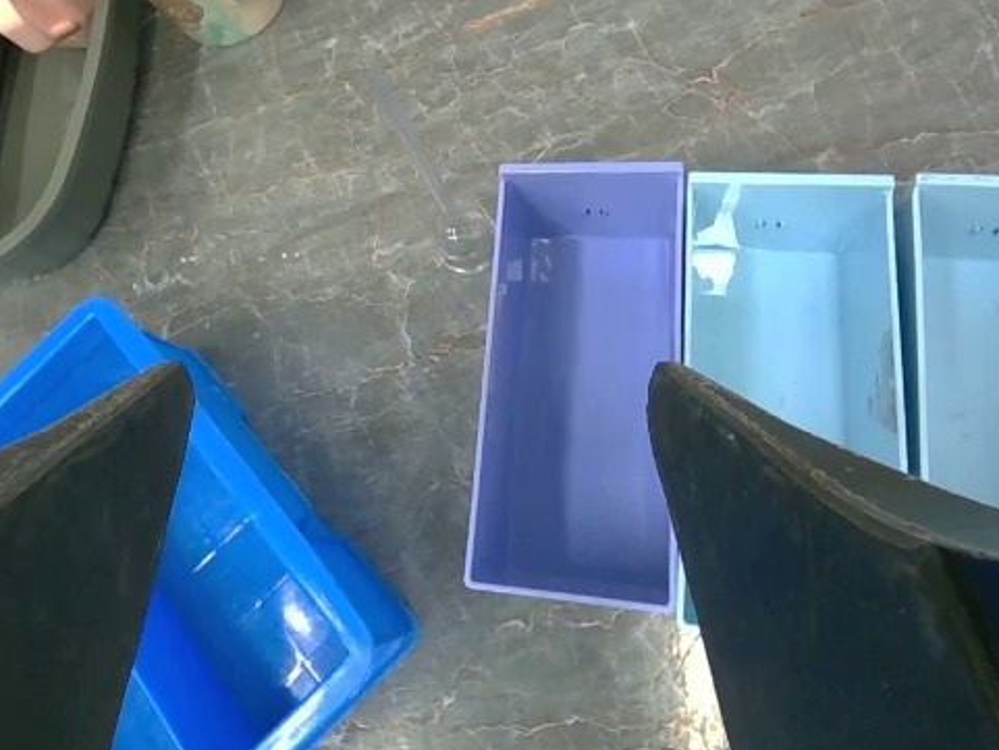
State the lateral offset of the organizer seen at column 997, row 246 with respect to the gripper tips.
right 0.239m
State the lateral offset of the blue tray seen at column 790, row 250 with respect to the gripper tips.
right 0.168m
how far is the blue tray seen at column 790, row 250 in front of gripper along the direction its pointing
0.163m
Distance from the jaw tips to the organizer seen at column 997, row 246 along the approach axis?
0.141m
